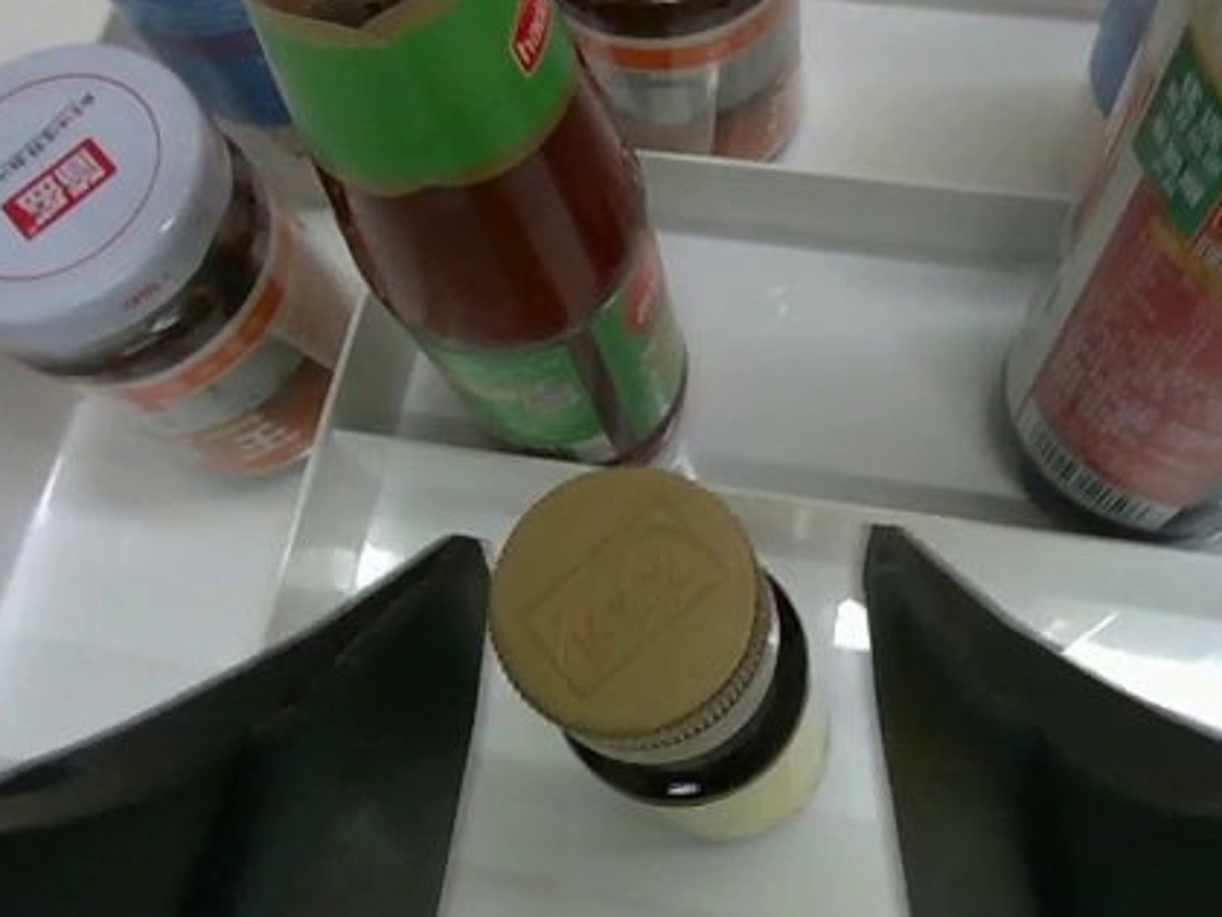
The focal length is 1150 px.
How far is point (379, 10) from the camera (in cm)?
13.4
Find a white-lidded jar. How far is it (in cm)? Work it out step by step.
Pixel: (82, 222)
Edges: (65, 376), (212, 125)
Span in the image = sqrt((212 - 65)^2 + (376 - 125)^2) = 291 px
True span: about 5.6 cm
Depth = focal length * true span / span in the image = 1150 * 5.6 / 291 = 22.1 cm
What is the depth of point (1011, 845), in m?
0.077
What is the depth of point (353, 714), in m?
0.096
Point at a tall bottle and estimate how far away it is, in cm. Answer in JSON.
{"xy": [484, 181], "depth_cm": 16.1}
